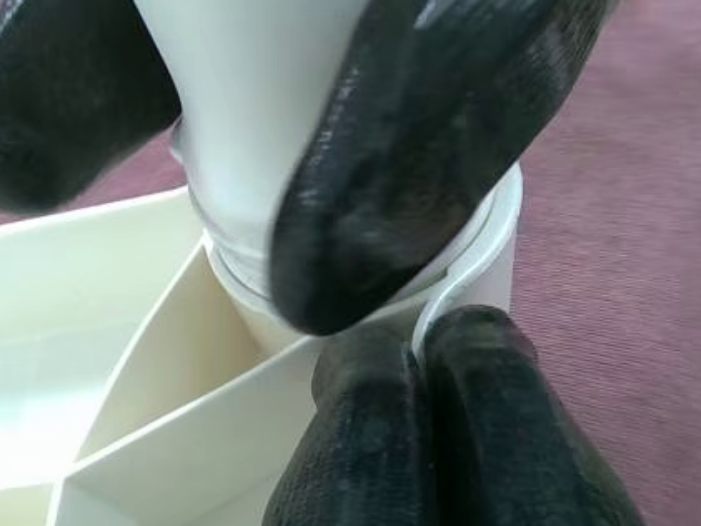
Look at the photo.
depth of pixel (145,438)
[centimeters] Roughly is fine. Approx. 12cm.
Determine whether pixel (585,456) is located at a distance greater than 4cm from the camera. Yes.
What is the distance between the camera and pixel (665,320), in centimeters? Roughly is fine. Approx. 18cm.
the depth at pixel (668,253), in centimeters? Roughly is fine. Approx. 19cm.
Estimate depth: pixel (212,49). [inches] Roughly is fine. Approx. 3in.
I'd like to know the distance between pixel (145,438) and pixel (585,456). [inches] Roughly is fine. Approx. 3in.
